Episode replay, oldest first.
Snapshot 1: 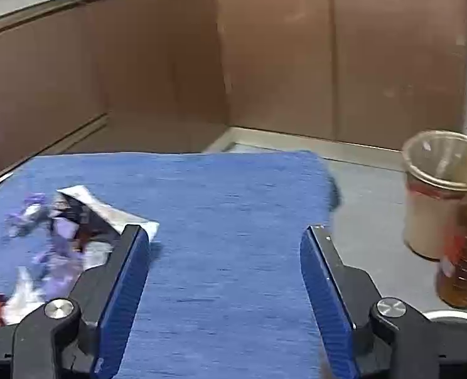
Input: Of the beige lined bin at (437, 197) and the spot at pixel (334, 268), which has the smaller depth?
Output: the spot at pixel (334, 268)
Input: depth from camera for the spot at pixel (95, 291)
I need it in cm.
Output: 8.6 cm
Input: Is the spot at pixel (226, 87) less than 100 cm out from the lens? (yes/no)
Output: no
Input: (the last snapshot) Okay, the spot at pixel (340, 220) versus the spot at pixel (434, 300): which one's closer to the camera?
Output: the spot at pixel (434, 300)
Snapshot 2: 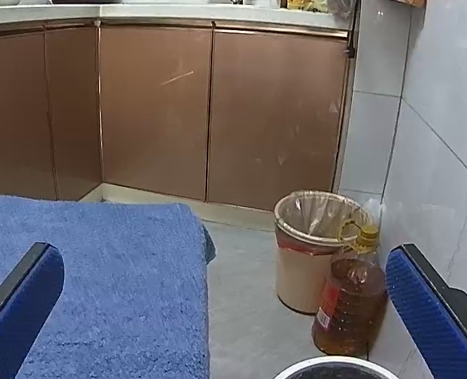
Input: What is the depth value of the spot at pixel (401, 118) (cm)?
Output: 96.7 cm
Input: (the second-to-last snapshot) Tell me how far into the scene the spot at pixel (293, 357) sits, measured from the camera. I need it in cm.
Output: 32.9 cm
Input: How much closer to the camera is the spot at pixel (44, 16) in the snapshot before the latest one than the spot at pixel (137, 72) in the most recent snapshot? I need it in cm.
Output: 56.1 cm
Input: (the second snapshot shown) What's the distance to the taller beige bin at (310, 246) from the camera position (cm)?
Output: 93.1 cm
